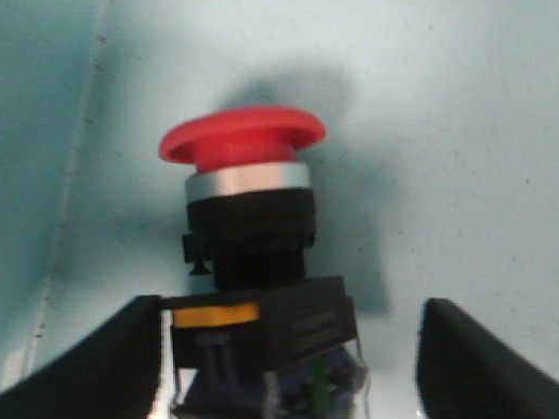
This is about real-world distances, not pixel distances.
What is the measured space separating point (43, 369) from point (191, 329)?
32mm

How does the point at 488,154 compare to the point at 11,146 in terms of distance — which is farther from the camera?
the point at 488,154

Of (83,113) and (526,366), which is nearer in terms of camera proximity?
(526,366)

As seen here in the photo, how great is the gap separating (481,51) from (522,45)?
12 millimetres

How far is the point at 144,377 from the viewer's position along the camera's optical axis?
11.3cm

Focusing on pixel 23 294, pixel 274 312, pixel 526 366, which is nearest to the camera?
pixel 526 366

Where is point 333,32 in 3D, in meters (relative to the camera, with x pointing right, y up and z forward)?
(0.016, 0.051, 0.152)

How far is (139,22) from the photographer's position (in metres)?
0.15

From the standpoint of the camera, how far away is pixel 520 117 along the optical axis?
15.0cm

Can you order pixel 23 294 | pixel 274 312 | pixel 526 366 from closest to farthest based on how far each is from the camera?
1. pixel 526 366
2. pixel 274 312
3. pixel 23 294

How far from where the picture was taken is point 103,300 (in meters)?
0.15

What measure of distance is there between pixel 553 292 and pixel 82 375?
0.13 meters

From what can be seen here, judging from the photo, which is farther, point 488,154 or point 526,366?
point 488,154

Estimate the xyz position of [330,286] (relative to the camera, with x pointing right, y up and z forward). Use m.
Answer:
(0.012, -0.018, 0.124)

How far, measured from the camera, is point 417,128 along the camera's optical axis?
15.2cm

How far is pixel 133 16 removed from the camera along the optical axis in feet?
0.50

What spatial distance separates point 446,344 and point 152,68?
0.11 meters

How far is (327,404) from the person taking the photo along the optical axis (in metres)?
0.12

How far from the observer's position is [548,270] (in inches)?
5.96

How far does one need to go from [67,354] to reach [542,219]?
0.419ft

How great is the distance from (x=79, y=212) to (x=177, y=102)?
42 millimetres

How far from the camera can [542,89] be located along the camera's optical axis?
150mm

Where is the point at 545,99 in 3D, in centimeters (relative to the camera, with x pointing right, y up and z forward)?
(7.6, 3.1, 15.0)
